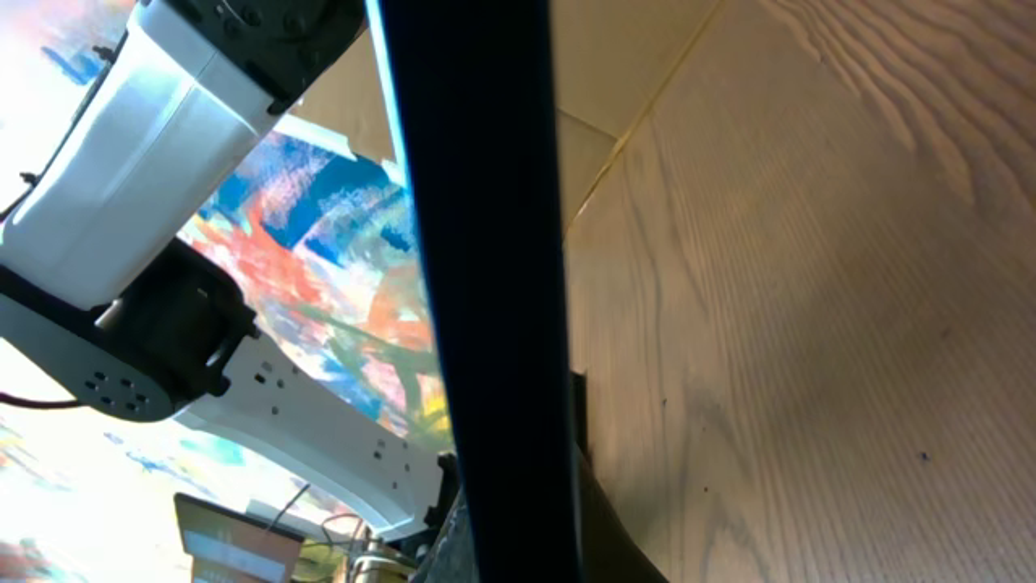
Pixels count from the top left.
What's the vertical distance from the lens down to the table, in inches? 9.8
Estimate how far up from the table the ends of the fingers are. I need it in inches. 8.5
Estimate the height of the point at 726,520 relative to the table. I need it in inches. 0.0
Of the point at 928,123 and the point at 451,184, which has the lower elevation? point at 928,123
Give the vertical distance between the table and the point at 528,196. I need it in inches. 9.5
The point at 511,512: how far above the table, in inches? 9.0
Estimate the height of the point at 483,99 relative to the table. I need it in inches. 9.7
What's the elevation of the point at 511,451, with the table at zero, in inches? 9.1
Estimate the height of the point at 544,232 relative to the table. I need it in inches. 9.4
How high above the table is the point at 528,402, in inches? 9.2
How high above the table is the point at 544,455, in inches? 9.0
